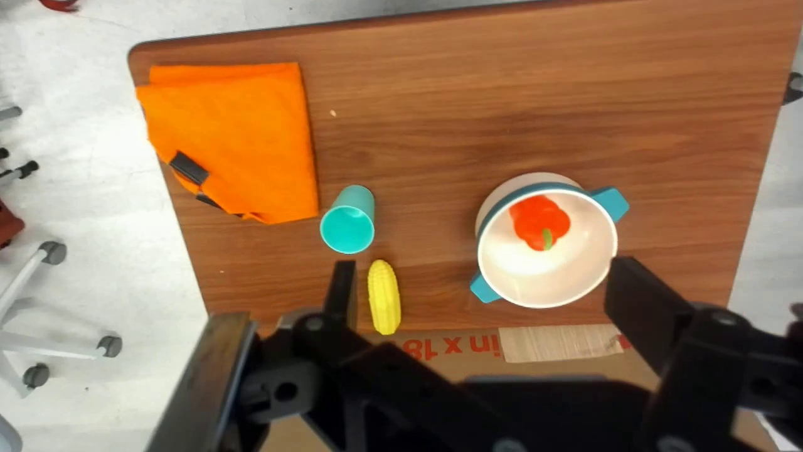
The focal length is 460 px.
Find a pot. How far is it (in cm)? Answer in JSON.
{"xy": [564, 280], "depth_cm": 48.7}
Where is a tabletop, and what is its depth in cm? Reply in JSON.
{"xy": [439, 94], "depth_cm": 43.7}
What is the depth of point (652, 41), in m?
0.407
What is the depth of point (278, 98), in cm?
42.8
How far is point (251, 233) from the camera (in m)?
0.518
